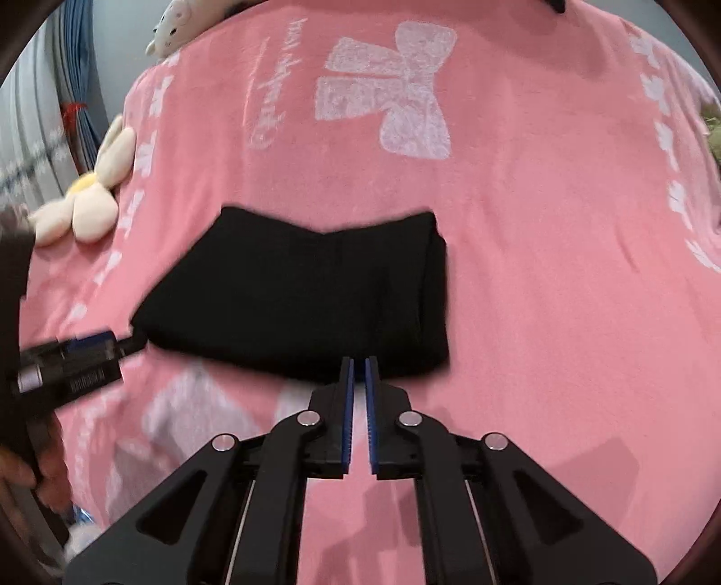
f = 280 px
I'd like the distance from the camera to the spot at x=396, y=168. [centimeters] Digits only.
33.9
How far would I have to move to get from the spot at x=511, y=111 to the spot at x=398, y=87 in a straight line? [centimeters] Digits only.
16.9
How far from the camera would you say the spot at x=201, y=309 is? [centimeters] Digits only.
24.0
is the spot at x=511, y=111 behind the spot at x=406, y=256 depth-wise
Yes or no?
yes
